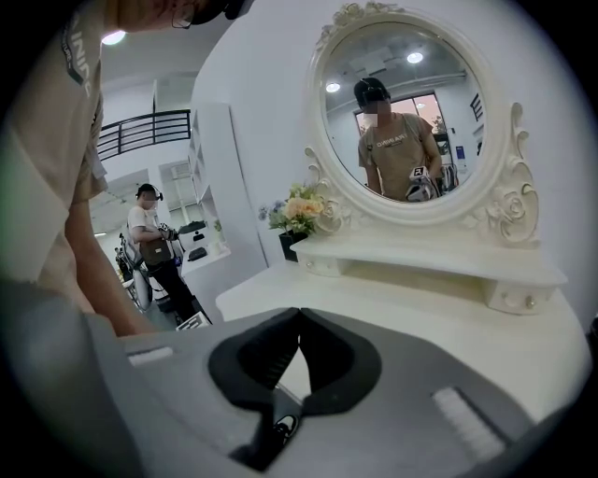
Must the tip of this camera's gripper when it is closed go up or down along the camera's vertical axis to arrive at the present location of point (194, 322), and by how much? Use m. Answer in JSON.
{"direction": "down", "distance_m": 0.109}

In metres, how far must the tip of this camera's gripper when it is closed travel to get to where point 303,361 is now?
0.192

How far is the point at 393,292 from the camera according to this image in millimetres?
298

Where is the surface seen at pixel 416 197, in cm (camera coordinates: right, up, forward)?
(31.2, 10.6, 30.6)

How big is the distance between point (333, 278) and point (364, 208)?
234 mm

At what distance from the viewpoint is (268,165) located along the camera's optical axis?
2.324 ft

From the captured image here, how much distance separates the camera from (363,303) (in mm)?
298

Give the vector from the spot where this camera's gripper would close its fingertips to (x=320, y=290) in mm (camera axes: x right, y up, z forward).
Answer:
(69, -100, 278)

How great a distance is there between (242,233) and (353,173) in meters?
0.876

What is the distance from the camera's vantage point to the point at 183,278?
75.7 centimetres

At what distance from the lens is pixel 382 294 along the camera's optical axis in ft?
1.003

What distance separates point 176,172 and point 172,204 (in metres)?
0.862

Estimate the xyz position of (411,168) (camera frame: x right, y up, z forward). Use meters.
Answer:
(0.301, 0.184, 0.298)

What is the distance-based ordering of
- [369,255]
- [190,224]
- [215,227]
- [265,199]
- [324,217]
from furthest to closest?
[190,224], [215,227], [265,199], [324,217], [369,255]

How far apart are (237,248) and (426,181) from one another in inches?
43.14

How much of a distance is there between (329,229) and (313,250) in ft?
0.388

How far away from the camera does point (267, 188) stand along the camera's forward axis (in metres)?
0.786

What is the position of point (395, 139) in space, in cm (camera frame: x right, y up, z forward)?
(26.6, 27.0, 29.8)

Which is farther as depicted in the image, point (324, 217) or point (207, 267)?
point (207, 267)

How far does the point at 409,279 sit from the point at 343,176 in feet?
1.155

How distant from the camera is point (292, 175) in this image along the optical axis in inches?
23.63

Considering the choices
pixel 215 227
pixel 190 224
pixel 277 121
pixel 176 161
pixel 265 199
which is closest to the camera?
pixel 277 121

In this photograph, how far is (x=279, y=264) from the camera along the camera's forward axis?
61.0cm

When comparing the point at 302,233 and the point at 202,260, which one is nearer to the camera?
the point at 302,233

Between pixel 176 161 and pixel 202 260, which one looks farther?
pixel 176 161

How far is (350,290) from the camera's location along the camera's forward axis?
1.162ft

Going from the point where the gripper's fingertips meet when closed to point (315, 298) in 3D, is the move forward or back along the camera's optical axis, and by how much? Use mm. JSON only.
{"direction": "forward", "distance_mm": 254}
